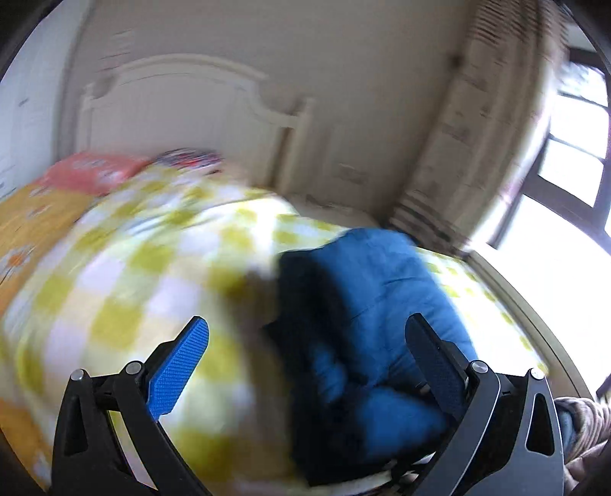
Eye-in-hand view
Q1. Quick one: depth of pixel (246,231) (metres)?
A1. 0.427

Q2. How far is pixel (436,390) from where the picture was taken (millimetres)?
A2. 69

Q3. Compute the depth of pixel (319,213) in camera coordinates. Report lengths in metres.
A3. 1.167

